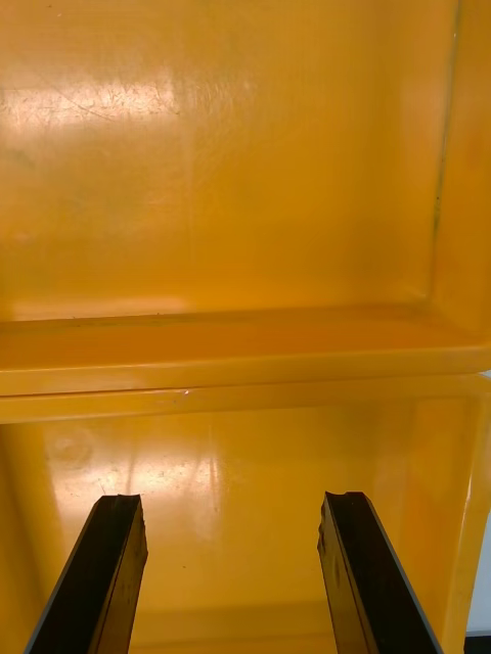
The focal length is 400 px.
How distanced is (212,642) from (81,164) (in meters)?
0.397

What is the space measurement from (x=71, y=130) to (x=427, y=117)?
204mm

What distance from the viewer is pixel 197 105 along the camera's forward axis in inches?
8.83

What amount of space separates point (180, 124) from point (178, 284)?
0.093 metres

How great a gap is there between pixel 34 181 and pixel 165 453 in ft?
0.653

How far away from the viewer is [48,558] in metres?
0.316

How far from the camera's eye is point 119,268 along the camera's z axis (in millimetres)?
250

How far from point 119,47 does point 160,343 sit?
16.2cm

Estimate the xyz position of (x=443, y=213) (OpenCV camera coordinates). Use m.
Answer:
(0.127, -0.064, 0.244)

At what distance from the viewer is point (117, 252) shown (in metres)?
0.247

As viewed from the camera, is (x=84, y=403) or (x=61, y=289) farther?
(x=61, y=289)

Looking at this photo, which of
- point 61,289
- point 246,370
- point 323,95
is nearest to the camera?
point 246,370

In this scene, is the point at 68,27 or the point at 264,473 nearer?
the point at 68,27

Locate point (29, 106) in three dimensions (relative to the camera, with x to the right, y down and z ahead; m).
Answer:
(-0.115, -0.117, 0.221)

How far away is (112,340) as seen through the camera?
23.0cm

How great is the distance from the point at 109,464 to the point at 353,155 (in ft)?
0.869

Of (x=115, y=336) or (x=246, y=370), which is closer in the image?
(x=246, y=370)

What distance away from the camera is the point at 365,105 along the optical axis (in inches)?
8.94

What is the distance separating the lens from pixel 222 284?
0.256m

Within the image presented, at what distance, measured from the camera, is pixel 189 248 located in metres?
0.248

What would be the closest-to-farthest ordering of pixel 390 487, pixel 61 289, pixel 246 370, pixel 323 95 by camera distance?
pixel 246 370 < pixel 323 95 < pixel 61 289 < pixel 390 487

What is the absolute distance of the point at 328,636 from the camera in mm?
350

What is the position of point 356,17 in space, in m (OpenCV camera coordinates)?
(0.065, -0.161, 0.214)
